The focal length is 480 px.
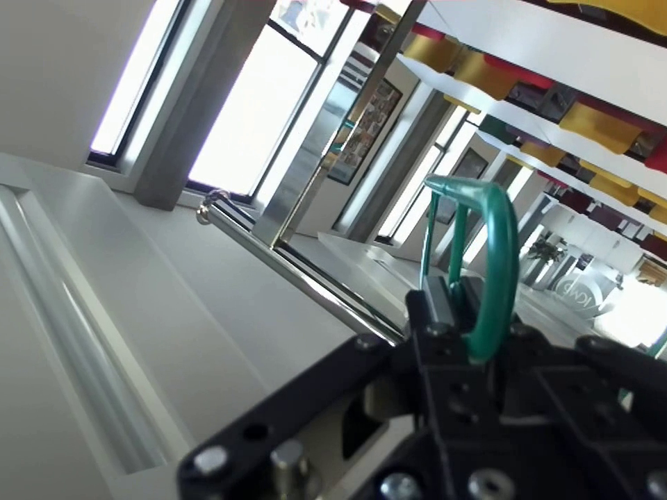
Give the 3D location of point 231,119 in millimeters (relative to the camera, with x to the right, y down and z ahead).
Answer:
(-944, -1224, 4496)

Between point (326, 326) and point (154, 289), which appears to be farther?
point (326, 326)

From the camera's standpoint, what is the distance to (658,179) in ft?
9.918

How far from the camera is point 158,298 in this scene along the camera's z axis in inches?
74.32

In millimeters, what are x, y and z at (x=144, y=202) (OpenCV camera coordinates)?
(-1550, -392, 3999)

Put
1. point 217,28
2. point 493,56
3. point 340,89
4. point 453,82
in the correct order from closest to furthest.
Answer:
point 340,89 → point 493,56 → point 217,28 → point 453,82

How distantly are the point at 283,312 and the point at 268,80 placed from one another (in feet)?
7.532

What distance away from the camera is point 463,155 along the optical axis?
275.85 inches

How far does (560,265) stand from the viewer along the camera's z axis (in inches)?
304.38

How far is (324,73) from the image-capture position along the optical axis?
4742 mm

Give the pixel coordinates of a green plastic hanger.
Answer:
[500,257]

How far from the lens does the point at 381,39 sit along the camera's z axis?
14.05 inches

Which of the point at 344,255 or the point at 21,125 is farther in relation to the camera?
the point at 344,255

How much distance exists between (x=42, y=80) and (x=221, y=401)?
107.59 inches

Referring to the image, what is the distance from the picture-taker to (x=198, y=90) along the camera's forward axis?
3741mm

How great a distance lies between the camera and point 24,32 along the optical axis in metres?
2.981

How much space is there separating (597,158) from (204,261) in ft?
9.974

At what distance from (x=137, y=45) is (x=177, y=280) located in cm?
241.1
